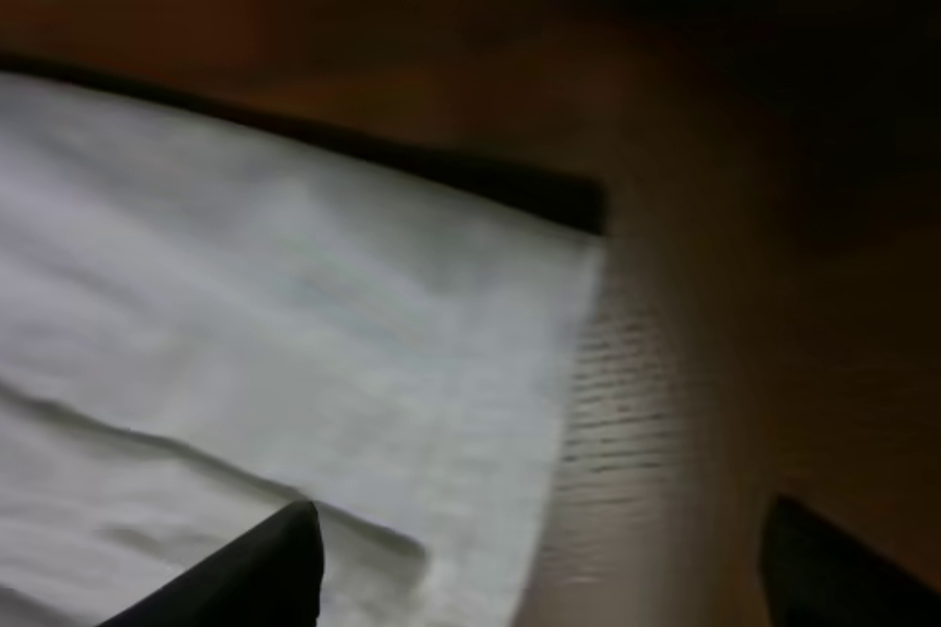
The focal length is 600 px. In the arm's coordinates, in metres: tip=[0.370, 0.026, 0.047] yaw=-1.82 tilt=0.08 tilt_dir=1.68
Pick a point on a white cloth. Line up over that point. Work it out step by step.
White cloth: pixel (267, 324)
Going straight down, the gripper lands at: (556, 362)
Offset right in the image: about -0.074 m
Offset up in the image: about 0.006 m
Image right, in the arm's axes = (cos(yaw), sin(yaw)) = (cos(-1.82), sin(-1.82)) = (-0.247, -0.969)
Image up, in the arm's axes = (-sin(yaw), cos(yaw)) = (0.969, -0.247)
Move = offset right * image right + offset up * image up = -0.074 * (-0.247, -0.969) + 0.006 * (0.969, -0.247) = (0.024, 0.070) m
Goal = tip + move = (0.370, 0.026) + (0.024, 0.070) = (0.394, 0.096) m
Length of the move = sqrt(0.024^2 + 0.070^2) = 0.074 m
Lined up before moving (within 0.02 m)? 0.074 >= 0.02, so no
